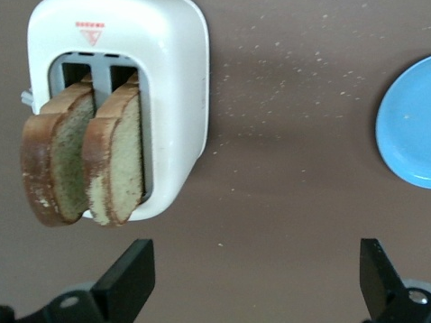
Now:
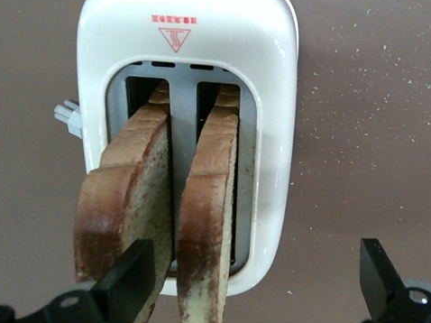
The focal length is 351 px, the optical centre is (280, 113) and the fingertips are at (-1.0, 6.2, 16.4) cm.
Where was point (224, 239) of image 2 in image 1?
[120, 162]
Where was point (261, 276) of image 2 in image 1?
[167, 205]
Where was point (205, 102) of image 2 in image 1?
[118, 80]
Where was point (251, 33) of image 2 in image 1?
[141, 33]
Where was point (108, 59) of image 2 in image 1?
[48, 51]
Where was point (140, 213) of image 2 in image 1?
[66, 145]
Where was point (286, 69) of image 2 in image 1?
[168, 56]
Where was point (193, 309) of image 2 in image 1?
[94, 197]
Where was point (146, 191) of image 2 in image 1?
[71, 133]
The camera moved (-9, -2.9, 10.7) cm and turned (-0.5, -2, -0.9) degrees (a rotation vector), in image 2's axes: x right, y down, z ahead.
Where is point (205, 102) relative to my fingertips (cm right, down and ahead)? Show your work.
Same point in image 1: (118, 80)
Lens distortion: small
Without the rotation = (118, 80) rotated by (0.5, 2, 0.9) degrees = (133, 75)
Shift in x = 133 - 205 = -72 px
Pixels from centre = 133 - 280 = -147 px
Depth = (focal length * move right - pixels from centre * move ahead) / shift = (351 * (-9) - (-147) * 10.7) / (-72) = (-3159 - (-1572.9)) / (-72) = -1586.1 / (-72) = 22.0 cm
Right of the camera = (x - centre x) * depth / focal length = (205 - 280) * 22.0 / 351 = -4.7 cm
Down from the camera = (y - centre y) * depth / focal length = (102 - 113) * 22.0 / 351 = -0.7 cm
From the fingertips = (right, down, depth) - fingertips = (-4.7, -0.7, 22.0) - (-1.0, 6.2, 16.4) = (-3.7, -6.9, 5.6) cm
Would the fingertips close on that exact spot? no
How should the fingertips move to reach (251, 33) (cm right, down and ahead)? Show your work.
Same point in image 1: (141, 33)
Lens distortion: small
Without the rotation = (141, 33) rotated by (0.5, 2, 0.9) degrees = (156, 29)
Shift in x = 156 - 251 = -95 px
Pixels from centre = 156 - 280 = -124 px
Depth = (focal length * move right - pixels from centre * move ahead) / shift = (351 * (-9) - (-124) * 10.7) / (-95) = (-3159 - (-1326.8)) / (-95) = -1832.2 / (-95) = 19.3 cm
Right of the camera = (x - centre x) * depth / focal length = (251 - 280) * 19.3 / 351 = -1.6 cm
Down from the camera = (y - centre y) * depth / focal length = (33 - 113) * 19.3 / 351 = -4.4 cm
From the fingertips = (right, down, depth) - fingertips = (-1.6, -4.4, 19.3) - (-1.0, 6.2, 16.4) = (-0.6, -10.6, 2.9) cm
Would the fingertips close on that exact spot? no
